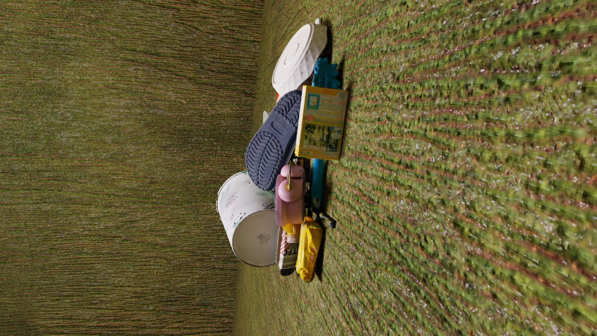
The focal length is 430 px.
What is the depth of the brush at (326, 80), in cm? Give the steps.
Edges: (323, 58), (320, 208)
Actual size parallel to the image plane: about 32.2 cm
Size in the image = sqrt((323 - 320)^2 + (208 - 58)^2) = 150 px
Depth = focal length * actual size / size in the image = 430 * 32.2 / 150 = 92.3 cm
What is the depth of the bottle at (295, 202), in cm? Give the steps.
Edges: (290, 166), (290, 243)
Actual size parallel to the image plane: about 19.2 cm
Size in the image = 243 - 166 = 77 px
Depth = focal length * actual size / size in the image = 430 * 19.2 / 77 = 107.2 cm
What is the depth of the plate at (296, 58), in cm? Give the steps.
Edges: (318, 18), (278, 98)
Actual size parallel to the image plane: about 22.2 cm
Size in the image = sqrt((318 - 278)^2 + (98 - 18)^2) = 89 px
Depth = focal length * actual size / size in the image = 430 * 22.2 / 89 = 107.3 cm
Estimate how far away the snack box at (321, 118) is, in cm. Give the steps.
Edges: (325, 88), (317, 159)
Actual size parallel to the image plane: about 14.1 cm
Size in the image = sqrt((325 - 317)^2 + (159 - 88)^2) = 71 px
Depth = focal length * actual size / size in the image = 430 * 14.1 / 71 = 85.4 cm
